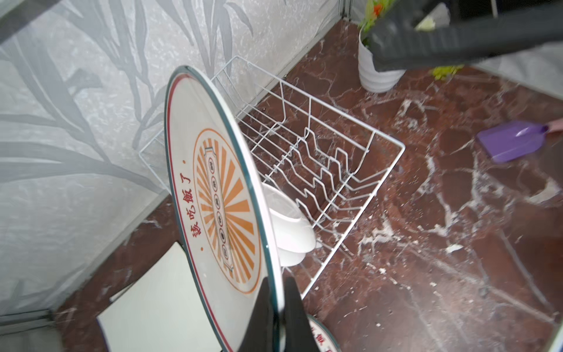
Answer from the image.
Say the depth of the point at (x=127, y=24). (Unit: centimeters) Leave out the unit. 33.4
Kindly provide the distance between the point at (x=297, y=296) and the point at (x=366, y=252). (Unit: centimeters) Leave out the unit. 36.4
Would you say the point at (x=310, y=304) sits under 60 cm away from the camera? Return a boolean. True
